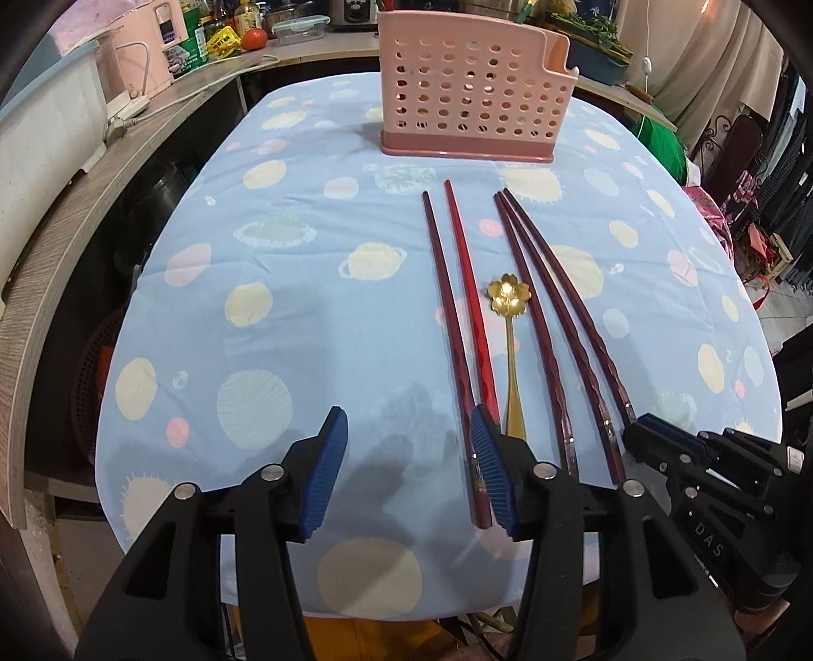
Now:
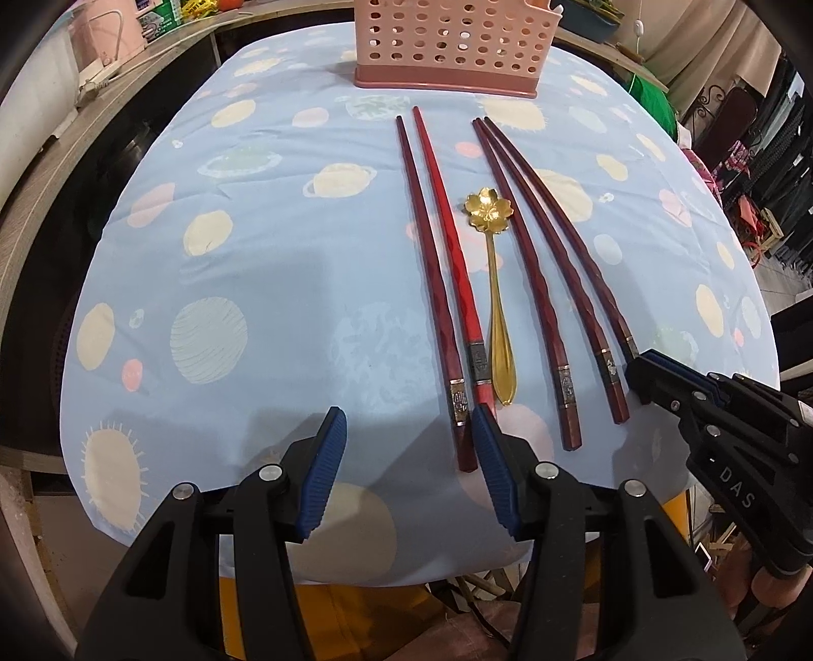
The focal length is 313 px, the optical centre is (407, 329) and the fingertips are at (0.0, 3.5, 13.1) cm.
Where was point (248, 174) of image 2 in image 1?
[285, 246]
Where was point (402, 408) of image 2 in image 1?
[429, 477]
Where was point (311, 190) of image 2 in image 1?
[346, 271]
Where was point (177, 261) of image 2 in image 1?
[220, 330]
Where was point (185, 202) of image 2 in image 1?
[223, 268]
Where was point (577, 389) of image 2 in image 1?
[580, 459]
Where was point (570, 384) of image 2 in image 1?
[574, 454]
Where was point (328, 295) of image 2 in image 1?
[366, 377]
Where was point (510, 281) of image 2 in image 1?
[526, 364]
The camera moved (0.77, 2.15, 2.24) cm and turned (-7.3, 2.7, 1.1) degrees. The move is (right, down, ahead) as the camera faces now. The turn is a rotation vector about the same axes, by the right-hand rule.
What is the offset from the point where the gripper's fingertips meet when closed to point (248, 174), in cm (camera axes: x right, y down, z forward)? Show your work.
Same point in image 1: (285, 246)
Lens distortion: too large to triangulate
Estimated depth ≈ 17.5 cm
Right of the camera ≈ -10.9 cm
Down from the camera ≈ -10.7 cm
Offset = (right, down, depth) - fingertips = (-10.9, -10.7, 17.5) - (0.0, 3.5, 13.1) = (-10.9, -14.2, 4.4) cm
Between the fingers? no
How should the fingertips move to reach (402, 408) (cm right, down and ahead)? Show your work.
Same point in image 1: (429, 477)
Lens distortion: too large to triangulate
Estimated depth ≈ 13.1 cm
Right of the camera = (x - centre x) * depth / focal length = (402 - 407) * 13.1 / 313 = -0.2 cm
Down from the camera = (y - centre y) * depth / focal length = (408 - 329) * 13.1 / 313 = 3.3 cm
Offset = (right, down, depth) - fingertips = (-0.2, 3.3, 13.1) - (0.0, 3.5, 13.1) = (-0.2, -0.2, 0.0) cm
Between the fingers? yes
